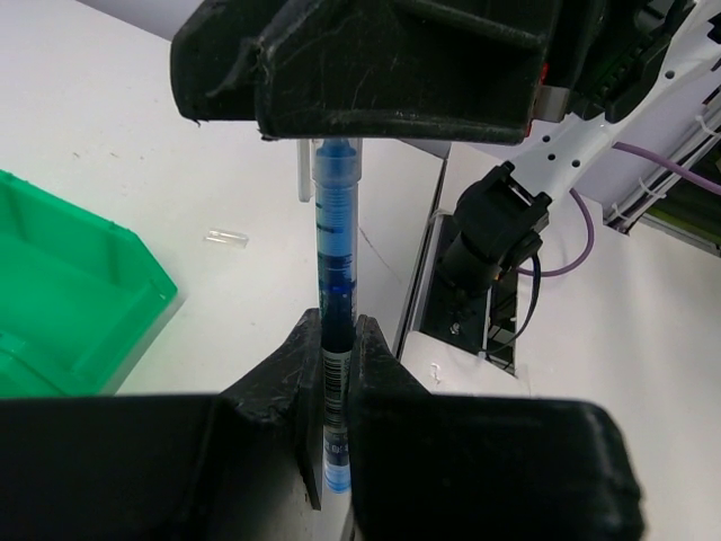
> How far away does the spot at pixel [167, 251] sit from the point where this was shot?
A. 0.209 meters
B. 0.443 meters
B
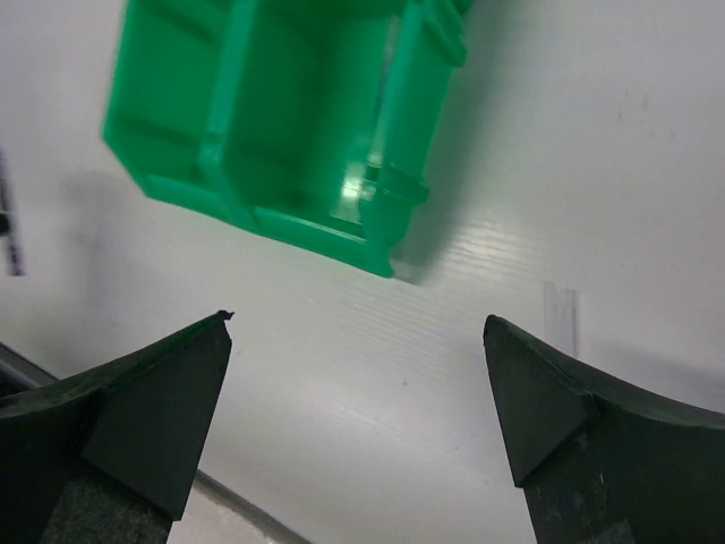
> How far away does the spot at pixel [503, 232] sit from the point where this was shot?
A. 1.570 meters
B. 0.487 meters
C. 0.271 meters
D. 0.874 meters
C
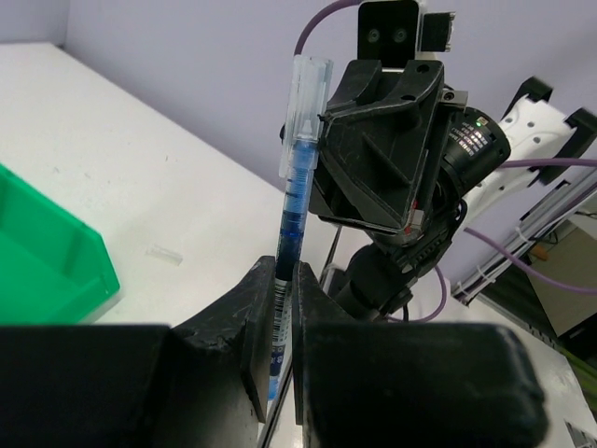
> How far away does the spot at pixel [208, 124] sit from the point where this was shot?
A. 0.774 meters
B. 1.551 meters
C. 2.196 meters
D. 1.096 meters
A
